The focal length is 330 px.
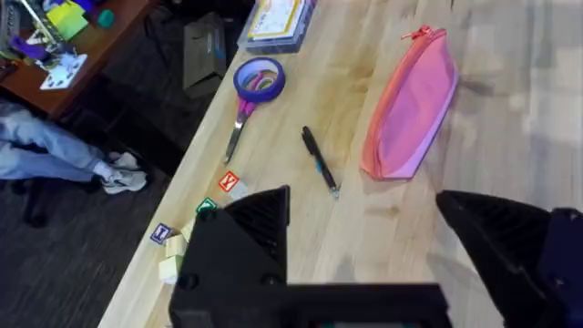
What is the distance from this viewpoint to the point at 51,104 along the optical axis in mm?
1219

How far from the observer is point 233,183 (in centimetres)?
52.4

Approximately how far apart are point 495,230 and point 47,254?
7.755 ft

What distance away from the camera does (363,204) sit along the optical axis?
466 mm

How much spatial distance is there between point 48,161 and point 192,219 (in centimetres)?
141.3

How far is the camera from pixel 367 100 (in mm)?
549

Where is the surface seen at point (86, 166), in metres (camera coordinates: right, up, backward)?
(-0.978, 0.006, -1.607)

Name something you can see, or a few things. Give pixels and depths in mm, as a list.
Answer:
- bag [410, 105]: 430 mm

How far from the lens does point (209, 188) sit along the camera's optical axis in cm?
57.7

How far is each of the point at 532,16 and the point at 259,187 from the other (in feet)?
1.661

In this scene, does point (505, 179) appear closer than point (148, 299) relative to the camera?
Yes

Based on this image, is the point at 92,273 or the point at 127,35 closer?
the point at 127,35

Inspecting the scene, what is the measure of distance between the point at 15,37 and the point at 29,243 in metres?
1.297

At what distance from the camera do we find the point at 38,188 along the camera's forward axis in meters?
2.156

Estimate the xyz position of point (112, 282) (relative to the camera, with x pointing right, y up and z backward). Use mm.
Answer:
(-889, -581, -1670)

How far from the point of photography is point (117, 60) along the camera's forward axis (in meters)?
2.592

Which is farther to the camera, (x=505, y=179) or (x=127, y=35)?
(x=127, y=35)

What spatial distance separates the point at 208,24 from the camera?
220.4 centimetres
